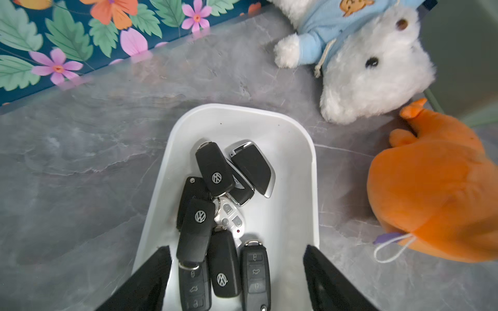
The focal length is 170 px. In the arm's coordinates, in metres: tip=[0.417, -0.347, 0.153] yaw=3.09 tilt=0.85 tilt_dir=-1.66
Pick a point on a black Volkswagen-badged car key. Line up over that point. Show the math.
Black Volkswagen-badged car key: pixel (222, 251)
Spot straight below the gripper: (236, 241)
Gap right in the picture ≈ -0.017 m
Gap up in the picture ≈ -0.009 m
Picture right, in the arm's axes = (cos(yaw), sin(yaw)) = (cos(3.09), sin(3.09)) = (-0.999, 0.052)
Picture up, in the arm's axes = (-sin(yaw), cos(yaw)) = (-0.052, -0.999)
Move = gap right × picture right + gap up × picture up = -0.017 × (-0.999, 0.052) + (-0.009) × (-0.052, -0.999) = (0.017, 0.008) m
New position = tip + move = (0.417, -0.347) + (0.017, 0.008) = (0.434, -0.339) m
Distance to move = √(0.017² + 0.008²) = 0.019 m
Lined up to begin with (within 0.02 m)? 0.019 < 0.02, so yes
